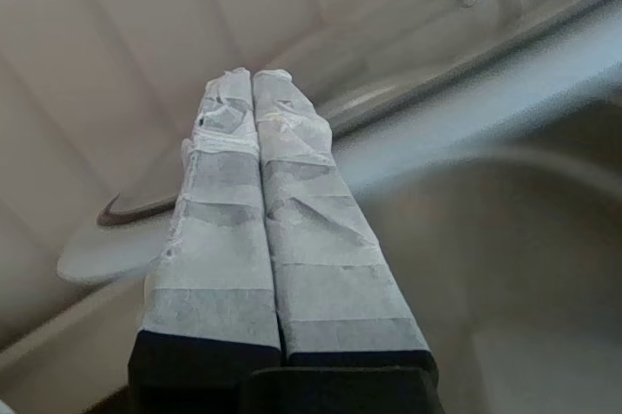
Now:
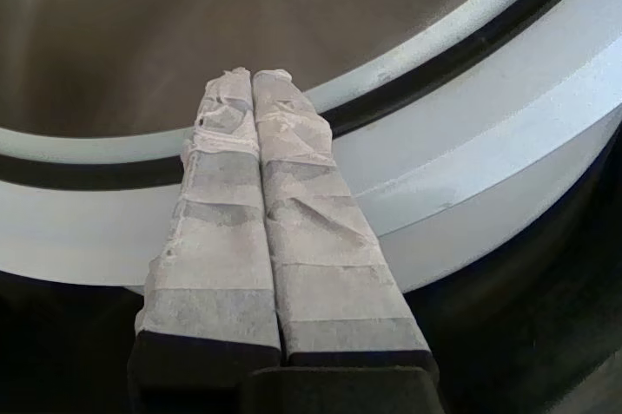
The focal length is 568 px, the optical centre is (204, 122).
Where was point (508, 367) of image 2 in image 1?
out of view
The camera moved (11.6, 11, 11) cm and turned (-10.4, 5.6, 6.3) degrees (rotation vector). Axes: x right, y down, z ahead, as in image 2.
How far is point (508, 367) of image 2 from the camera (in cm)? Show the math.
Same point in image 1: out of view, so can't triangulate
Depth by eye ≈ 19.2 cm
